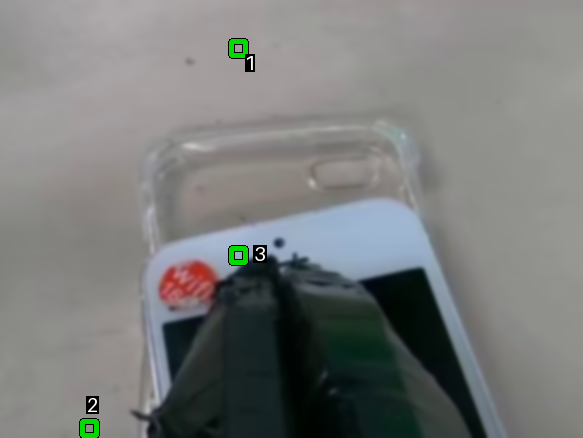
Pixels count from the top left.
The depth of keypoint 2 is 10.2 cm.
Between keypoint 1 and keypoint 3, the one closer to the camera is keypoint 3.
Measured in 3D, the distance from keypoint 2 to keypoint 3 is 4.3 cm.
